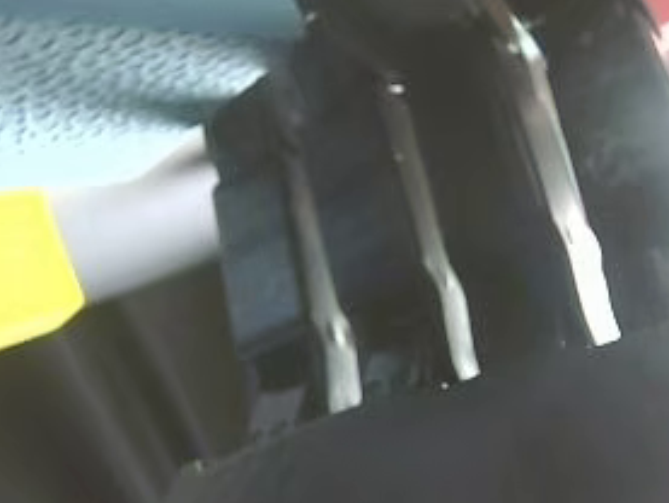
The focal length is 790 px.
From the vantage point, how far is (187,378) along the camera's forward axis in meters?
0.993

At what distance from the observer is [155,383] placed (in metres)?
0.977

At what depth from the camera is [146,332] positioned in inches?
38.97

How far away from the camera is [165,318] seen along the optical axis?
1.005 metres

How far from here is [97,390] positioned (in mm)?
945

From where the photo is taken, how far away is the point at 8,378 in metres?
0.909

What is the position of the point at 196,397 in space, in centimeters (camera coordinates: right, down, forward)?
(-16.9, 18.1, 99.3)

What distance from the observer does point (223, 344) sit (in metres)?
1.027

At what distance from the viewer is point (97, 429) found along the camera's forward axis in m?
0.934

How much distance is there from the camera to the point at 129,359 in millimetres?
971
